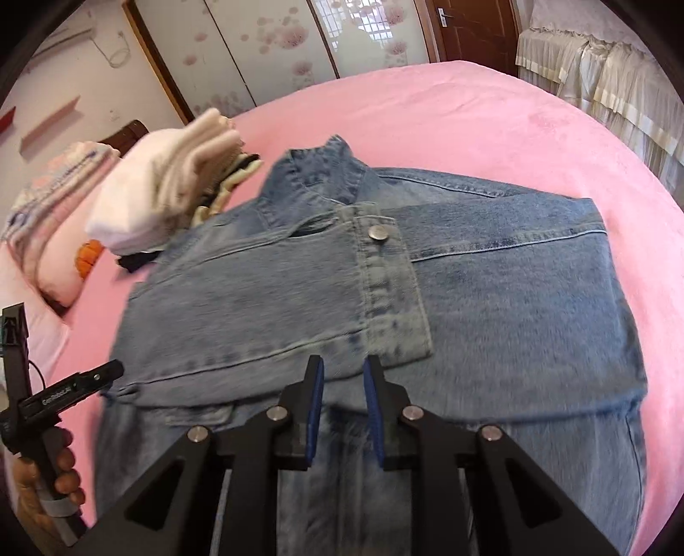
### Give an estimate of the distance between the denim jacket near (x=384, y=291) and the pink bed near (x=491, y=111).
around 46.7cm

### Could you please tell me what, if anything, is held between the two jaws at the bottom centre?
Nothing visible between them

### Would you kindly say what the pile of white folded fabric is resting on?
The pink bed

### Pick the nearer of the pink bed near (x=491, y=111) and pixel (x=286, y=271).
pixel (x=286, y=271)

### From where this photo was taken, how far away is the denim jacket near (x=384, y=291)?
around 19.8cm

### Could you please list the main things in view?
Denim garment, pink bed, folded fabrics, wardrobe, door, grippers, hand

